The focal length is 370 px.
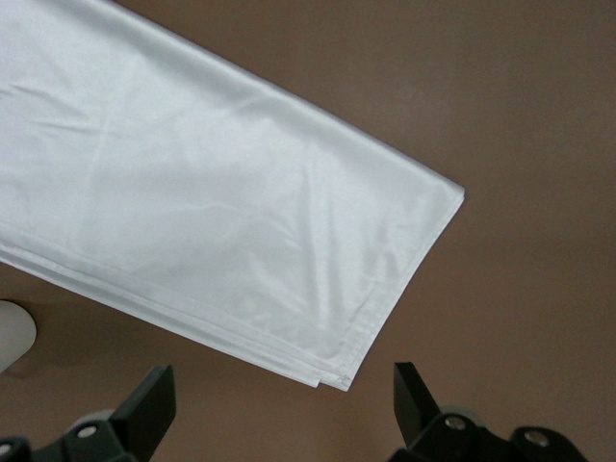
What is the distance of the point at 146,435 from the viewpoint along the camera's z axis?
4.83 inches

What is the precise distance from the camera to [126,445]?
0.109 meters

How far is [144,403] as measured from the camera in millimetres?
121

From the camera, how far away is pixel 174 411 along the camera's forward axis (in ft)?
0.489

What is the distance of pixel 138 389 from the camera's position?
0.127 metres

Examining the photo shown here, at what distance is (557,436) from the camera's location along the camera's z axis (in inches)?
3.77

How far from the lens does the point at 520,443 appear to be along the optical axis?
9.5 centimetres
